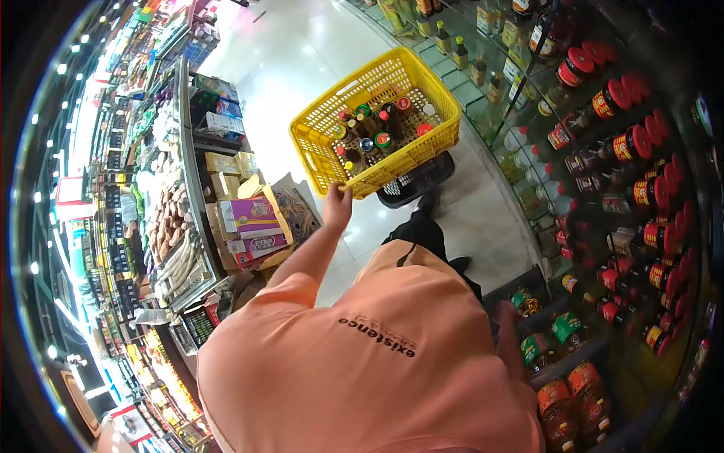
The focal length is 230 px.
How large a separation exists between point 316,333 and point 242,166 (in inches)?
79.12

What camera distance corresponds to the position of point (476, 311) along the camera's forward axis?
38.8cm

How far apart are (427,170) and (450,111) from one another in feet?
2.360

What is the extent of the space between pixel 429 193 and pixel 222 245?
1.296 metres

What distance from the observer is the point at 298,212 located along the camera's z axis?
1.572 metres

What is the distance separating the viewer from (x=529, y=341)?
2.391 feet

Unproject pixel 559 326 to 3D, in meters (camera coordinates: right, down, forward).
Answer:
(0.797, 0.403, 0.670)

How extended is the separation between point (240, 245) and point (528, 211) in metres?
1.604

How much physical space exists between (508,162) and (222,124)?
2.435 metres

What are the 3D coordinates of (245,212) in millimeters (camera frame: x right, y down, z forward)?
(-760, -114, 1266)

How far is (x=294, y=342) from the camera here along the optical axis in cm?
19.7

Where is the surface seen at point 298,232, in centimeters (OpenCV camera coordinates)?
(-47.3, 0.9, 147.1)

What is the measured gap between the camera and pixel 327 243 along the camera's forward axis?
1.740 feet

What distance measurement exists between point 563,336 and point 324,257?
950 millimetres

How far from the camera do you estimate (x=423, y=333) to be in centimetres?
26.5

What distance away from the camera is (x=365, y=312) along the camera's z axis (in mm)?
264

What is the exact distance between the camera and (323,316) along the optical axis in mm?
247

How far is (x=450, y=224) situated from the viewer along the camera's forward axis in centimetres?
147.8
